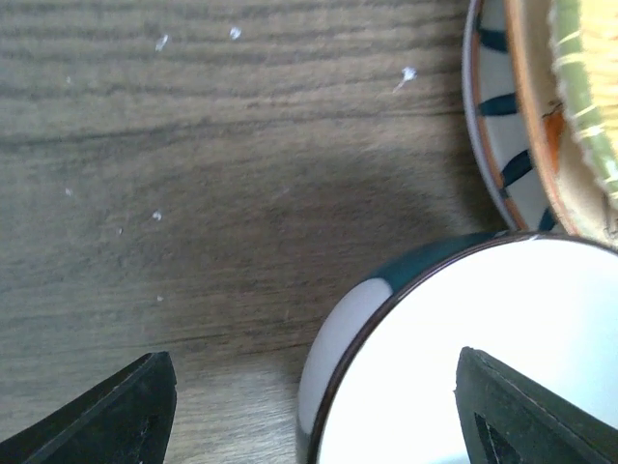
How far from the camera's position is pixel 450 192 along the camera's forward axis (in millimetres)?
154

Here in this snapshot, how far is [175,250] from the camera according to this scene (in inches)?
5.38

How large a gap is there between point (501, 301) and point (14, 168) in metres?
0.163

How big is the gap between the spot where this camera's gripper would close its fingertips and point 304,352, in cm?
5.1

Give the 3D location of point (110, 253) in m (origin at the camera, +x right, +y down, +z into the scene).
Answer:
(-0.072, 0.007, 0.133)

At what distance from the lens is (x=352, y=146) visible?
0.147 meters

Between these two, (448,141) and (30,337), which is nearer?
(30,337)

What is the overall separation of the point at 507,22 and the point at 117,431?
0.154m

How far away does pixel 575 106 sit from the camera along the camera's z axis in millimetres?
117

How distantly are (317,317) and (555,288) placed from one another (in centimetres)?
7.9

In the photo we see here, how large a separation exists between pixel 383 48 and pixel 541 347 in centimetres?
12.1

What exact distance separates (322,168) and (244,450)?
11.1 centimetres

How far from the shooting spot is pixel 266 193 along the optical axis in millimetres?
142

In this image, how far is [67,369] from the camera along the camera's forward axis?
131 mm

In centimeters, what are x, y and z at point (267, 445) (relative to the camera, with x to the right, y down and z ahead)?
(-1.7, 8.0, 14.3)

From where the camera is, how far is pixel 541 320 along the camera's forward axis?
11.2cm

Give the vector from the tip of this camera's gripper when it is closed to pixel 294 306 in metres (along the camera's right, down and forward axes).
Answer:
(-0.007, -0.008, 0.049)

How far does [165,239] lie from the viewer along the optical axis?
0.446 feet

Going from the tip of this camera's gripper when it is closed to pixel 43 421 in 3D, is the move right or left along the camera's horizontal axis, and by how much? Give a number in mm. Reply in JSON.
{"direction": "left", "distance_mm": 44}

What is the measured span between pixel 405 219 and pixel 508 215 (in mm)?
38

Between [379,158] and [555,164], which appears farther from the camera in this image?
[379,158]

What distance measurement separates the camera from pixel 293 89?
143 mm

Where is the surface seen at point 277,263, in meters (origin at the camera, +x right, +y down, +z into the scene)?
(-0.013, 0.011, 0.143)

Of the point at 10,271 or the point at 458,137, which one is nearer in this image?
the point at 10,271

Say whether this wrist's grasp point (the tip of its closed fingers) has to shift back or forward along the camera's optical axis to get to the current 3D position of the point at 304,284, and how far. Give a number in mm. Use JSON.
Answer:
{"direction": "forward", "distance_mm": 49}
